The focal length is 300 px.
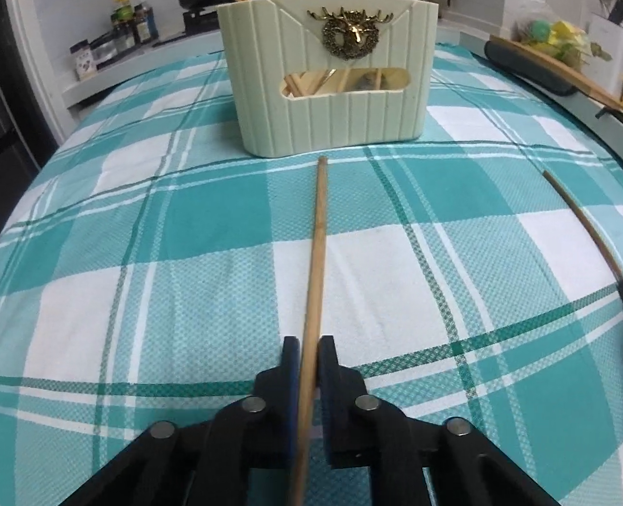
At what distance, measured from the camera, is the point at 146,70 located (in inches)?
20.03

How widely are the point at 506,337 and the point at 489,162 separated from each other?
6.40 inches

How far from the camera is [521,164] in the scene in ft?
0.705

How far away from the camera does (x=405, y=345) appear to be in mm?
120

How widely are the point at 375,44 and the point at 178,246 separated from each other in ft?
0.604

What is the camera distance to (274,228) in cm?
17.0

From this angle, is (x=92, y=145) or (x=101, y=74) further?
(x=101, y=74)

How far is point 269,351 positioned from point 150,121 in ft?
1.093

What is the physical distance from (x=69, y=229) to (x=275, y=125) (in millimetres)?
192

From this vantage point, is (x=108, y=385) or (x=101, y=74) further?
(x=101, y=74)

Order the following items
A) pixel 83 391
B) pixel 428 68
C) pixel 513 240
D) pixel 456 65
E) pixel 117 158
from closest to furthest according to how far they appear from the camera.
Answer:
pixel 83 391 → pixel 513 240 → pixel 428 68 → pixel 117 158 → pixel 456 65

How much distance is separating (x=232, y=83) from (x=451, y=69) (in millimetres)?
424

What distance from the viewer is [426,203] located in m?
0.179

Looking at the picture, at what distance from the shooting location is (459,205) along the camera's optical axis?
0.178m

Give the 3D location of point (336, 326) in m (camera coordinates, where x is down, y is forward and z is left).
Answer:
(0.033, 0.130, -0.011)

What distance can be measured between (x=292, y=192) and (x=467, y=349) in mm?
139

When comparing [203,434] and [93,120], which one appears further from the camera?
[93,120]

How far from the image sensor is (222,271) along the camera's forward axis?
0.153m

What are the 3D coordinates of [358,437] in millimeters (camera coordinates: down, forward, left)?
(49, 67, -13)

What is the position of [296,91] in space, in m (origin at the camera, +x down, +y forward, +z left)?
(-0.111, 0.182, 0.010)

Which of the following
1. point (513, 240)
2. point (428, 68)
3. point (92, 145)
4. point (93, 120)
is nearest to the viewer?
point (513, 240)

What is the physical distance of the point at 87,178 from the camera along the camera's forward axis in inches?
9.35

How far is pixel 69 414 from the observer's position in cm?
9.7
